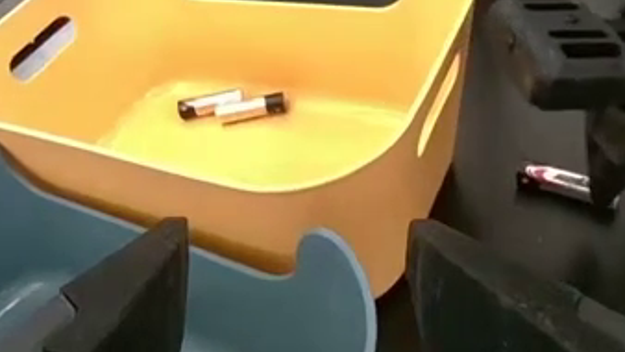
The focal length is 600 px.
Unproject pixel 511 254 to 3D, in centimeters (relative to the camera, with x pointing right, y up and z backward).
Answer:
(9.9, -3.9, -31.9)

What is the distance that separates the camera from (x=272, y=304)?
24.2cm

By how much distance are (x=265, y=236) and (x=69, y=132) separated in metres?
0.220

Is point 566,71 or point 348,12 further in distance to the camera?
point 348,12

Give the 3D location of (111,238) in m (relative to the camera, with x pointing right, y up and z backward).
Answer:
(-0.096, -0.030, -0.279)

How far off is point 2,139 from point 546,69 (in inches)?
9.41

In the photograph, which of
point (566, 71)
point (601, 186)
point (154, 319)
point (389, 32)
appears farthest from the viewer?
point (389, 32)

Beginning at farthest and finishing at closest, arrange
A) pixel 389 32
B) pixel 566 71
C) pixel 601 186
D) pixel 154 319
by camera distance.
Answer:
pixel 389 32, pixel 601 186, pixel 566 71, pixel 154 319

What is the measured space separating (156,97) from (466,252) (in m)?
0.392

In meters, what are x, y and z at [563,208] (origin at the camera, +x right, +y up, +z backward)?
(0.130, -0.016, -0.334)

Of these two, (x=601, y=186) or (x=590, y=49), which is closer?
(x=590, y=49)

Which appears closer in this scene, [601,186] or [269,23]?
[601,186]

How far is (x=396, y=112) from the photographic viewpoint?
39.5cm

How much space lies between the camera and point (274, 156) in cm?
39.3

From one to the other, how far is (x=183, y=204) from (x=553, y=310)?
0.579 ft

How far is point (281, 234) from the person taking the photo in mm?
223

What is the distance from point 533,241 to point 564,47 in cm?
12.9

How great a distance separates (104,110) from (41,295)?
137mm

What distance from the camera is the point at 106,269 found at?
0.081 m

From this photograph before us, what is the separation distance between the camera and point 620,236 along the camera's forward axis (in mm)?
317

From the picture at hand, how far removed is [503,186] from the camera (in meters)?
0.350

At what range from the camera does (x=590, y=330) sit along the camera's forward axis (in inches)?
2.77

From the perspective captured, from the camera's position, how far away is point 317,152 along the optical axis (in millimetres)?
389
